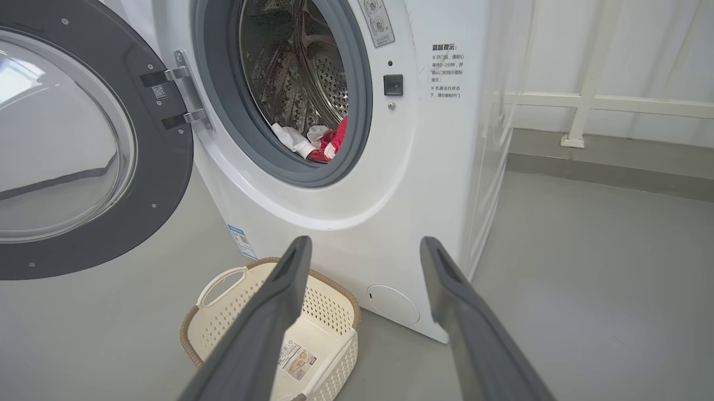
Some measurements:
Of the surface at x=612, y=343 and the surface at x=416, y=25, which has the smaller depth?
the surface at x=416, y=25
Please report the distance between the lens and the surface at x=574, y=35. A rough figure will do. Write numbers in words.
eighty-nine centimetres
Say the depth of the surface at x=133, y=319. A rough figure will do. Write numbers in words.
seventy centimetres
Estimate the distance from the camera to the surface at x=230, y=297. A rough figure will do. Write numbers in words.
fifty-seven centimetres
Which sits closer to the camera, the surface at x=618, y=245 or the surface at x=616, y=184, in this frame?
the surface at x=618, y=245
